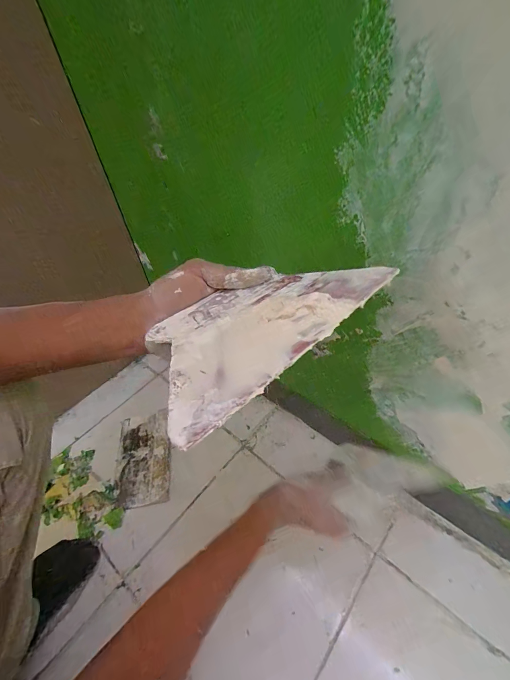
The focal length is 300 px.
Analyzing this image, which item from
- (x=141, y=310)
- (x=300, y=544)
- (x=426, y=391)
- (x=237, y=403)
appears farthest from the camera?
(x=300, y=544)

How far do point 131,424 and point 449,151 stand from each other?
71.4cm

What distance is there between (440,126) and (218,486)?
0.619 meters

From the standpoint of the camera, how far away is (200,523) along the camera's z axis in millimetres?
558

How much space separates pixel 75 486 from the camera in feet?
1.971

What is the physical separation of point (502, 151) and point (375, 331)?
0.209 meters

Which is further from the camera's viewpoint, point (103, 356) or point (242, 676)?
point (242, 676)

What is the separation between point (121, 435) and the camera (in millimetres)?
677

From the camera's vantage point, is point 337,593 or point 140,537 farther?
point 140,537

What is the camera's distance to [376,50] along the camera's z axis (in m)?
0.224

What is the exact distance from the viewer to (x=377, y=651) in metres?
0.426

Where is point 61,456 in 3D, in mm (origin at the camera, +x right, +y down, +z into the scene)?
(-417, 250, 653)

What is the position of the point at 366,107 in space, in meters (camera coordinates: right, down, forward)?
(0.091, -0.190, 0.247)

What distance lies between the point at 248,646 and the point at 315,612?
108 mm

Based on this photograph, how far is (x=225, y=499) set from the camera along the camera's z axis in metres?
0.581

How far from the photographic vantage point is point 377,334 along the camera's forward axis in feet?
1.254

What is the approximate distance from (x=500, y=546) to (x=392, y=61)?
66.4 cm

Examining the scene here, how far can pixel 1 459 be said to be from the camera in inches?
12.48

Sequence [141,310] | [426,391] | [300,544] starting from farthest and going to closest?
[300,544], [426,391], [141,310]

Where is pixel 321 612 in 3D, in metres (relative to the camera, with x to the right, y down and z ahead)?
(0.101, 0.413, 0.460)

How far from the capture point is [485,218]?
239mm

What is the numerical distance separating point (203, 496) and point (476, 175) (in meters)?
0.618

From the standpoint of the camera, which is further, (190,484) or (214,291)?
(190,484)
